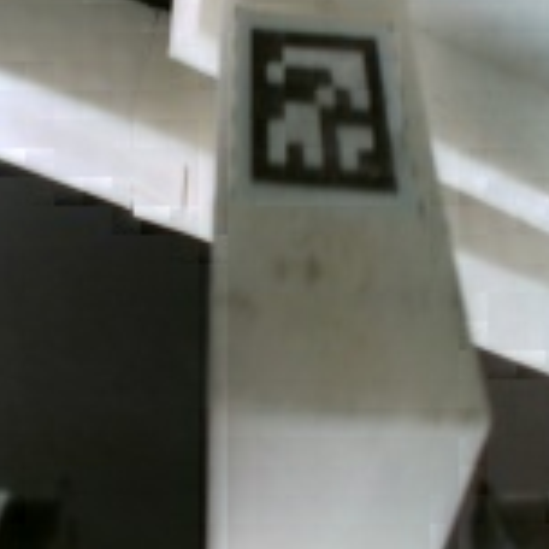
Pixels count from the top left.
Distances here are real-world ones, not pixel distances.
Give an estimate of the distance between point (471, 124) and point (381, 514).
Answer:
Approx. 3.8 in.
Give an estimate of the distance between point (539, 532) and point (30, 467).
Answer:
Approx. 12.0 in.
Give an estimate of the distance between point (34, 30) and point (362, 337).
Answer:
Approx. 5.1 in.
Need depth of point (539, 532) from the camera.
Answer:
Approx. 3.1 in.
Which is closer to the camera if you compare point (381, 514) and point (30, 467)?
Answer:
Point (381, 514).
